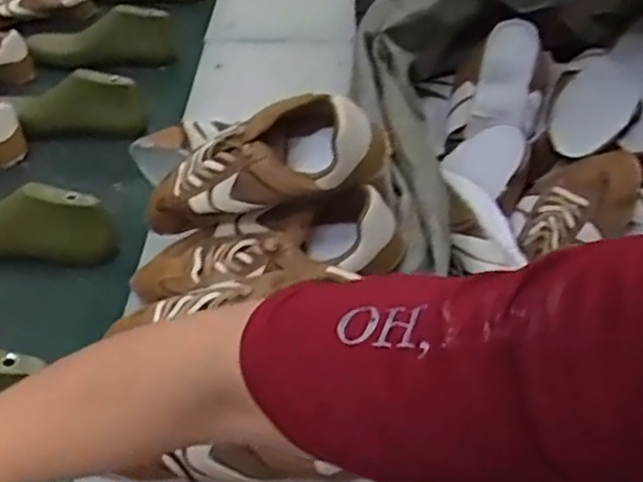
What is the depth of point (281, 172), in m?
0.600
